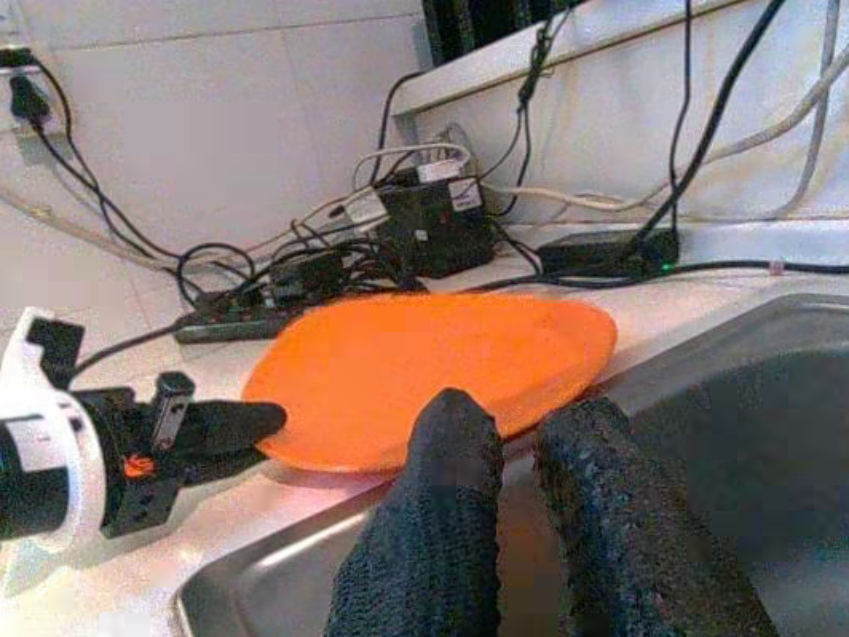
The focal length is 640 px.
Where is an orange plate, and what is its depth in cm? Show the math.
Position in the image: (356, 367)
Edges: (244, 392), (603, 369)
Apparent size = √((603 - 244)² + (392 - 369)²) = 360 px
True size ≈ 22.1 cm
Distance = focal length × true size / apparent size = 640 × 22.1 / 360 = 39.3 cm
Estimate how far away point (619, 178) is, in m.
0.62
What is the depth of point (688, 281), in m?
0.52
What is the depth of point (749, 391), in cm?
36.4
